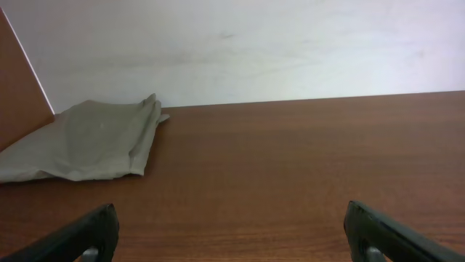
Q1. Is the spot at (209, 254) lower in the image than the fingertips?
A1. Yes

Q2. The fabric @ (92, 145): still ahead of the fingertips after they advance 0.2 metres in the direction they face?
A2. Yes

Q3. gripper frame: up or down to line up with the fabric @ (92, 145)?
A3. Down

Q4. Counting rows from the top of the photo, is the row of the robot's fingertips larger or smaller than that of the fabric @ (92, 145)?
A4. Larger

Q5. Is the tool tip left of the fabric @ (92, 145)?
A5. No

